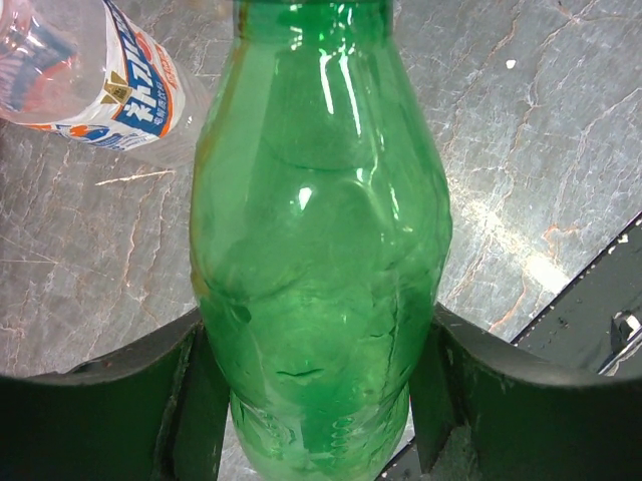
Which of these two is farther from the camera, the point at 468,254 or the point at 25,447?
the point at 468,254

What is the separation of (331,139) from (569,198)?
296 mm

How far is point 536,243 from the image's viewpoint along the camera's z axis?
0.991 feet

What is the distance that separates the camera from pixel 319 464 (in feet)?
0.322

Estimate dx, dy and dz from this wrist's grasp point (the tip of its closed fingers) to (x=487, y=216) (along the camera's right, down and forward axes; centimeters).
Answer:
(12.6, -3.9, 15.4)

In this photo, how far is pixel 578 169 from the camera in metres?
0.297

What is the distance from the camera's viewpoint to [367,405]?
0.292ft

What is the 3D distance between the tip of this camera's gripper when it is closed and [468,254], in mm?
193

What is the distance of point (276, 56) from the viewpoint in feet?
0.218

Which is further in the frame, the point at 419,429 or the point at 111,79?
the point at 111,79

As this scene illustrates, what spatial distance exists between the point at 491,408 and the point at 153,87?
20.9 cm

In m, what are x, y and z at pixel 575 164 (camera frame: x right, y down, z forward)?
(0.189, -0.059, 0.297)

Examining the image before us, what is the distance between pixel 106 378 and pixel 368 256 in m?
0.049

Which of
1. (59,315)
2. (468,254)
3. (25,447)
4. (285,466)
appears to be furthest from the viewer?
(59,315)

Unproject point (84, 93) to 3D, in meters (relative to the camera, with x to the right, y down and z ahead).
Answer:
(-0.104, -0.063, 0.167)

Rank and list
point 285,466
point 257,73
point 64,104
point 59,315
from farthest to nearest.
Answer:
point 59,315 > point 64,104 > point 285,466 > point 257,73

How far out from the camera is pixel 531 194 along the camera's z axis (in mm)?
300

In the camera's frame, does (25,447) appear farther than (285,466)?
No

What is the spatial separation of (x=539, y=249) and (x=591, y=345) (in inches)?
3.35

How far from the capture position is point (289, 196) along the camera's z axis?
0.069 metres

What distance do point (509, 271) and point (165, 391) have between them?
0.946 ft

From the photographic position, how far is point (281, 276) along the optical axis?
0.233ft

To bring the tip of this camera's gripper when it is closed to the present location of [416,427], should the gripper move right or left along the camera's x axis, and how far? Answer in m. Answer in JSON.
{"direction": "right", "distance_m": 0.030}

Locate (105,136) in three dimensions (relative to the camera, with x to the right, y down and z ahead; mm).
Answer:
(-117, -55, 206)

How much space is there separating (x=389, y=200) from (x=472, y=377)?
0.038m

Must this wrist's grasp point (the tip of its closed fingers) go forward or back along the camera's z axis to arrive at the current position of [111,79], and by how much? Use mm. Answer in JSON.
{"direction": "forward", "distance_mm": 23}

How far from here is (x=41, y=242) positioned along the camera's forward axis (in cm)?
32.8
